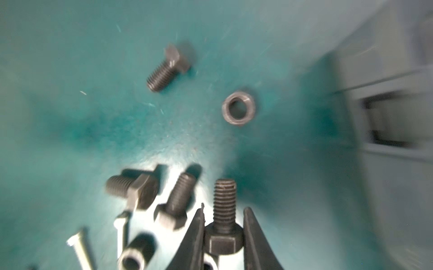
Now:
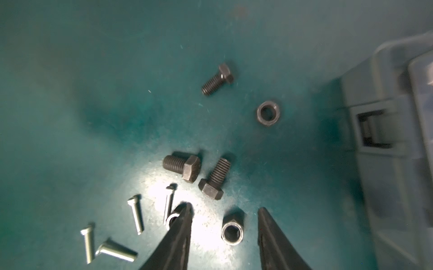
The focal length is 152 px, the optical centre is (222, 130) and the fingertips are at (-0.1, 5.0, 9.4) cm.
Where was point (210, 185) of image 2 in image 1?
[166, 213]
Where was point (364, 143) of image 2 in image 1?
[372, 138]
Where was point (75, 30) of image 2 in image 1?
out of view
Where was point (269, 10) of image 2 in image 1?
out of view
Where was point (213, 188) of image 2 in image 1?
[169, 216]
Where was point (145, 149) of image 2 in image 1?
[87, 169]
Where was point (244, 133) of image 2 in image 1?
[211, 137]
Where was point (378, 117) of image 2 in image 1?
[394, 101]
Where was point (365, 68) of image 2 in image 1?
[367, 33]
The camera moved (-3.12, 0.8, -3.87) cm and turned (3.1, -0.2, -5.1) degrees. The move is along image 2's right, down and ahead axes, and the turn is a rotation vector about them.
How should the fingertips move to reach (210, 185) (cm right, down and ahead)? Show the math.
In image 1: (166, 213)
Lens distortion: small
With the camera's turn undone = (166, 213) rotated by (-3.1, 0.2, 5.1) degrees = (157, 218)
Disparity in x = 157 - 210 = -53 px
Pixels from centre = 157 - 222 = -65 px
Depth = (focal length * move right - pixels from centre * move ahead) / disparity = (152 * (-3.12) - (-65) * (-3.87)) / (-53) = (-474.24 - 251.55) / (-53) = -725.79 / (-53) = 13.7 cm
Right of the camera ~ -1.1 cm
Down from the camera ~ 4.6 cm
Offset = (right, down, depth) - fingertips = (-1.1, 4.6, 13.7) - (-0.1, 5.0, 9.4) = (-1.0, -0.4, 4.3) cm
Between the fingers? no
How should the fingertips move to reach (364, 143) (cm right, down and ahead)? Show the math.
In image 1: (372, 138)
Lens distortion: small
With the camera's turn undone = (372, 138) rotated by (-3.1, 0.2, 5.1) degrees = (372, 160)
Disparity in y = 160 - 143 = 17 px
Pixels from centre = 160 - 130 = 30 px
Depth = (focal length * move down - pixels from centre * move ahead) / disparity = (152 * 0.8 - 30 * (-3.87)) / 17 = (121.6 - (-116.1)) / 17 = 237.7 / 17 = 14.0 cm
Right of the camera = (x - centre x) * depth / focal length = (364 - 222) * 14.0 / 152 = 13.1 cm
Down from the camera = (y - centre y) * depth / focal length = (143 - 130) * 14.0 / 152 = 1.2 cm
Offset = (right, down, depth) - fingertips = (13.1, 1.2, 14.0) - (-0.1, 5.0, 9.4) = (13.2, -3.8, 4.6) cm
Between the fingers? no
